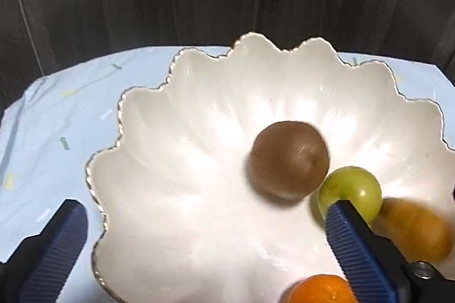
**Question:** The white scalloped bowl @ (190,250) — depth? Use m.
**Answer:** 0.211 m

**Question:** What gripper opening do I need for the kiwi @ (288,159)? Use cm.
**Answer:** 5.5 cm

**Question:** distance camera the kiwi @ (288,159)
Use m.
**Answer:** 0.208 m

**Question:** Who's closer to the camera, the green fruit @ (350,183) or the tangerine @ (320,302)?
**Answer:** The tangerine

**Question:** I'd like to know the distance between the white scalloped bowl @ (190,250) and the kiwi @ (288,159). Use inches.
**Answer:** 3.6 in

